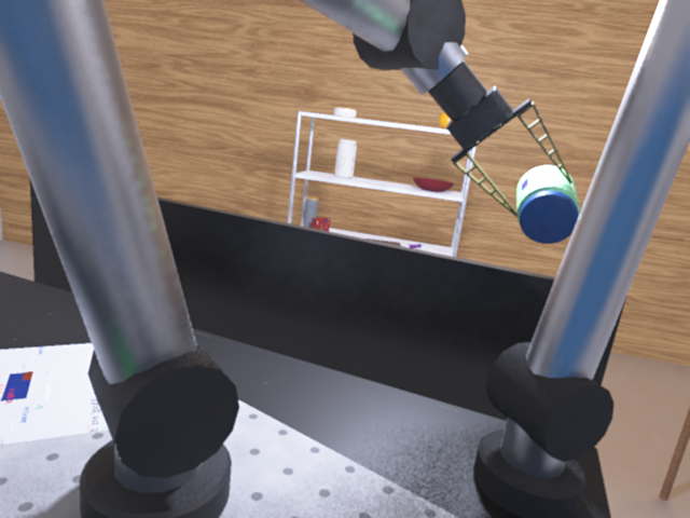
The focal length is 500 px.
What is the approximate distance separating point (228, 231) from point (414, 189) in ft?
3.896

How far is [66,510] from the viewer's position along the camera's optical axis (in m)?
0.409

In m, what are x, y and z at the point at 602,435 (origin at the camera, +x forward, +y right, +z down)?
(0.461, 0.240, 0.164)

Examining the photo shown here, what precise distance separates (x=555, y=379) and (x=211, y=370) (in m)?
0.302

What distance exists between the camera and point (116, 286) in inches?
12.99

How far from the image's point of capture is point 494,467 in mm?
479

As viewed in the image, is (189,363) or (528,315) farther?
(528,315)

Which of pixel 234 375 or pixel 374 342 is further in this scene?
pixel 374 342

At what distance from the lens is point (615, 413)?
234.7 centimetres

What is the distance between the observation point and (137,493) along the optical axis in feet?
1.281

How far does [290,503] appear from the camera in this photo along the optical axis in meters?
0.447

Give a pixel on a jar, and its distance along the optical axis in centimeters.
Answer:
[547, 205], 60.7 centimeters

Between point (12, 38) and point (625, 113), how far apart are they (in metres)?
0.448

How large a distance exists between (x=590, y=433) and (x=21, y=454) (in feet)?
1.737

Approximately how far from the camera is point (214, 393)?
37.9 cm

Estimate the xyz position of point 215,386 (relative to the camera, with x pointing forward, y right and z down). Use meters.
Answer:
(0.378, -0.099, 0.097)

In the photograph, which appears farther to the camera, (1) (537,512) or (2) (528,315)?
(2) (528,315)

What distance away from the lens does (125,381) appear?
0.359 meters
